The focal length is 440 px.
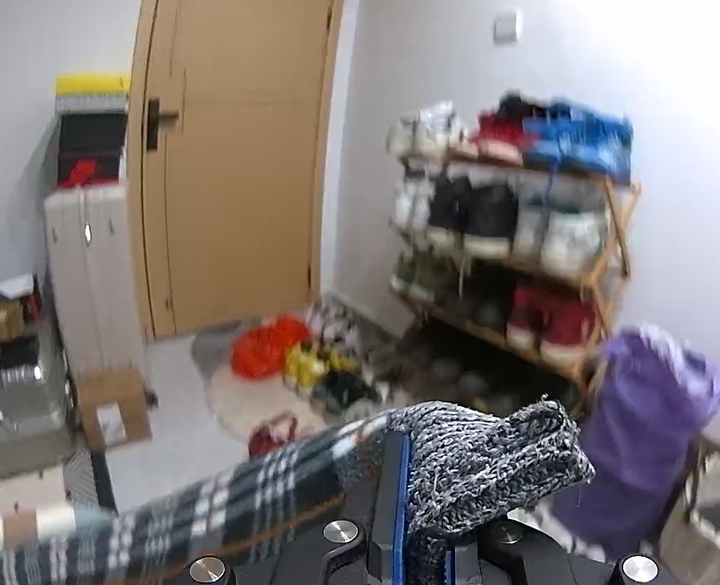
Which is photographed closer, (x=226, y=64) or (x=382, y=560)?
(x=382, y=560)

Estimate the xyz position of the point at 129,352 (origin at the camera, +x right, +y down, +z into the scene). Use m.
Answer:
(-0.748, 0.172, 1.263)

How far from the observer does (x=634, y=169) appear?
2.857 ft

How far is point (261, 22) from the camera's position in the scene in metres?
1.558

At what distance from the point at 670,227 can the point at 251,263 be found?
65.03 inches

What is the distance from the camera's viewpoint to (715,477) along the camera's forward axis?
0.534 meters

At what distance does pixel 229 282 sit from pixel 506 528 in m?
1.953

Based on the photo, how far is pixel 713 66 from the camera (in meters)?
0.644

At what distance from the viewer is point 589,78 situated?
36.44 inches

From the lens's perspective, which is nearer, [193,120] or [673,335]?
[673,335]

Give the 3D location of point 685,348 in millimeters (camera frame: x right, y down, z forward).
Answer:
(680, 106, 733)

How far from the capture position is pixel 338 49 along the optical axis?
178.0cm

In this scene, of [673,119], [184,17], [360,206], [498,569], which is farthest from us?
[360,206]

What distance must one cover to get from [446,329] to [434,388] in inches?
7.50

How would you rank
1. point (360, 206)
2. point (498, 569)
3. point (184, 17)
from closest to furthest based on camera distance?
point (498, 569) < point (184, 17) < point (360, 206)

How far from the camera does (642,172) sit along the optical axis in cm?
85.7

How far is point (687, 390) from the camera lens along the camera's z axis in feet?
2.039

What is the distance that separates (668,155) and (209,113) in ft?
5.240

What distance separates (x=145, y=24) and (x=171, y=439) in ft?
4.916

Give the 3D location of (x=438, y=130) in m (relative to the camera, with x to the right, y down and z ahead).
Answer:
(0.193, -0.427, 1.077)

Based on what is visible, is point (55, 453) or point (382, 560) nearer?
point (382, 560)

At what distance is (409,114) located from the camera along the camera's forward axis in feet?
5.050

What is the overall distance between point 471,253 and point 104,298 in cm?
106.1
